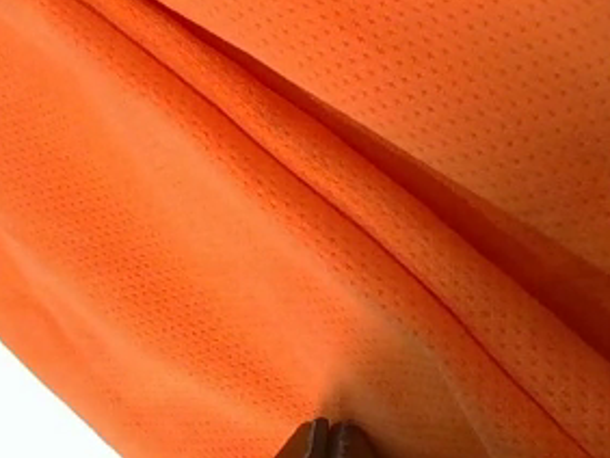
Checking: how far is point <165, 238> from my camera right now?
5.9 in

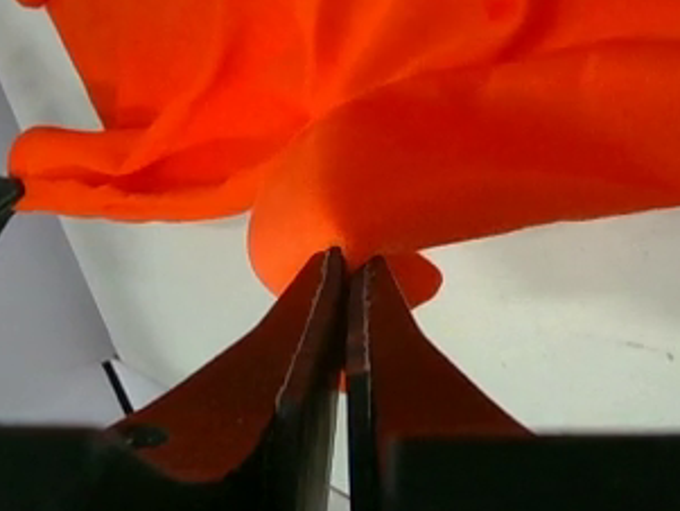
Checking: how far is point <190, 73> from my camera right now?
17.7 in

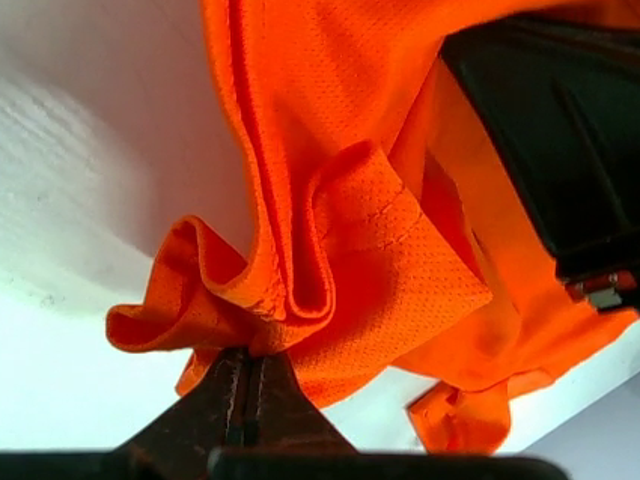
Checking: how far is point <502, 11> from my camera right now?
7.0 in

